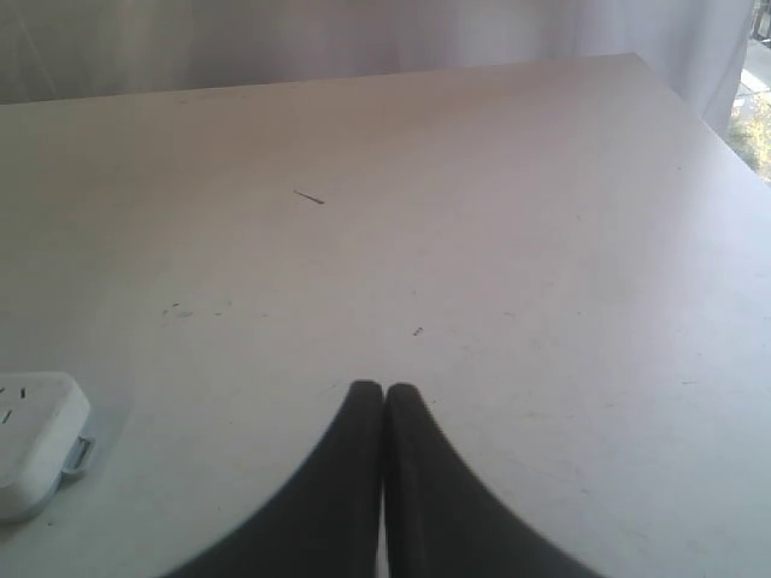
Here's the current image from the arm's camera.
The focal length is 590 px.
the power strip at (43, 406) left-right relation to gripper: left
